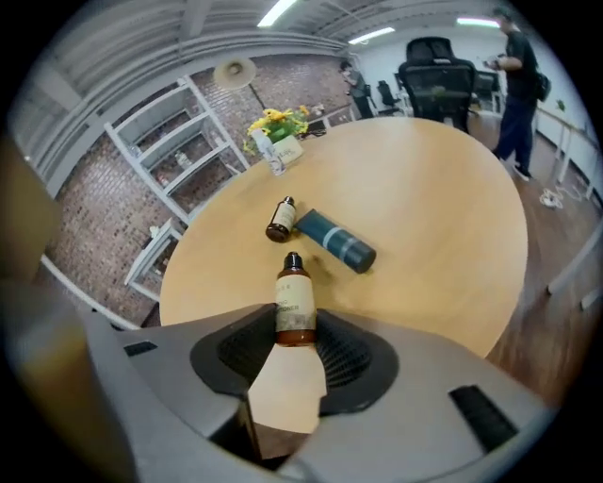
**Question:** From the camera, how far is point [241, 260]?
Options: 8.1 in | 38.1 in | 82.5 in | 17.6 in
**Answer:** 8.1 in

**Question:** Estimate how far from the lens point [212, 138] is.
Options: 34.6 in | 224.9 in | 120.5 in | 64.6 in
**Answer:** 64.6 in

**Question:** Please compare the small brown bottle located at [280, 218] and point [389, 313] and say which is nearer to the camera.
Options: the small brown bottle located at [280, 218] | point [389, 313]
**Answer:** point [389, 313]

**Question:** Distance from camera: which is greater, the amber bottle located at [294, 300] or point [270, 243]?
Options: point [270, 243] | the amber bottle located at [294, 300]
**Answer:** point [270, 243]

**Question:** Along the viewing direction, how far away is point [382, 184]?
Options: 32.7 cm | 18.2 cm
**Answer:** 18.2 cm

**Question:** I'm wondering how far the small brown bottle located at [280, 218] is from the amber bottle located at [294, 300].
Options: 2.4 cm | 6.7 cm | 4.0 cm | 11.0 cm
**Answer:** 11.0 cm

